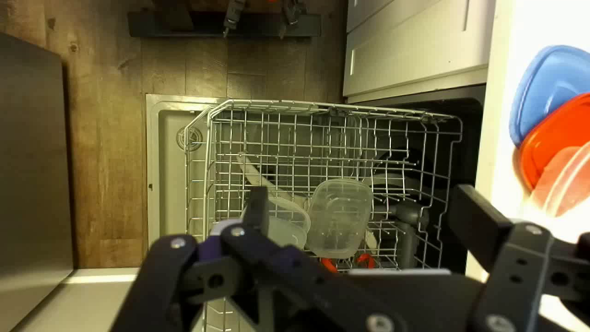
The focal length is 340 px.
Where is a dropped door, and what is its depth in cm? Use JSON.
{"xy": [170, 151], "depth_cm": 111.5}
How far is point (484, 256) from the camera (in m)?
0.133
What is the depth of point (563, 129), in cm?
47.9
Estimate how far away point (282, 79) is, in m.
1.359
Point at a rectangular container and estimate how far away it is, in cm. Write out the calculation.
Position in the image: (340, 216)
Endpoints: (331, 258), (343, 178)
Span in the image = √((343 − 331)² + (258 − 178)²) = 81 px
True span ≈ 19.4 cm
Distance from the camera = focal length × true span / span in the image = 340 × 19.4 / 81 = 81.4 cm
